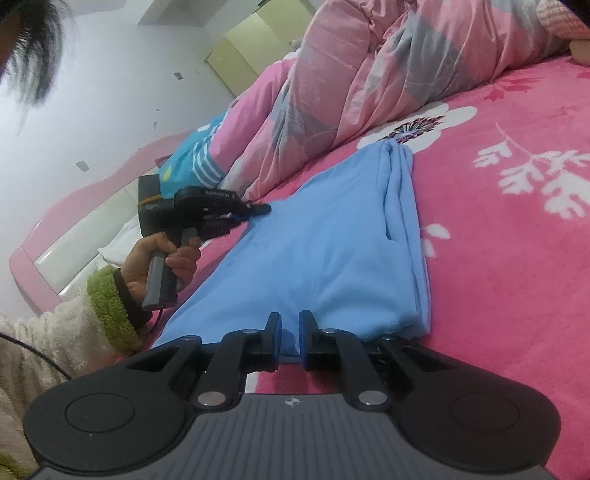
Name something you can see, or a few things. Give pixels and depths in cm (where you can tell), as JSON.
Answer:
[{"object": "light blue garment", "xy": [332, 236]}, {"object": "pink flowered bed cover", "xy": [516, 277], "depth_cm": 8.6}, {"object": "pink headboard", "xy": [74, 206], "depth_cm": 107.2}, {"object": "teal striped pillow", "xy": [195, 162], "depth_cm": 73.0}]

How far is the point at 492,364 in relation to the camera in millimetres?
71

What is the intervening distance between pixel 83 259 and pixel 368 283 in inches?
53.72

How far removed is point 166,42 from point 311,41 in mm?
2175

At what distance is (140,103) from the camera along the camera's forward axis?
147.1 centimetres

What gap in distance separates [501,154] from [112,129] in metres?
1.829

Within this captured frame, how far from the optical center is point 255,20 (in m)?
1.631

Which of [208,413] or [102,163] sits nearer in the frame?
[208,413]

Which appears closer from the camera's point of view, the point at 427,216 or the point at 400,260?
the point at 400,260

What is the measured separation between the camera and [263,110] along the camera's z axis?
65.6cm

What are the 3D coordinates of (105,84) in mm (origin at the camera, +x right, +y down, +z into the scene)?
(-1268, -1138, 1282)

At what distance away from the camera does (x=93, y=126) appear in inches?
47.66

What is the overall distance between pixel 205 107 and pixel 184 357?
224.9 cm

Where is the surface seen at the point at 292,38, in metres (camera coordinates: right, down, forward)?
(0.003, -1.695, 1.712)

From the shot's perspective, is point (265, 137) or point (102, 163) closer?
point (265, 137)

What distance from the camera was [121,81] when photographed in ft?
4.526

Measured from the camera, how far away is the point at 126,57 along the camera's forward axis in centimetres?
141.5

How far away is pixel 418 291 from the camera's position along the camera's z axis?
4.18 inches
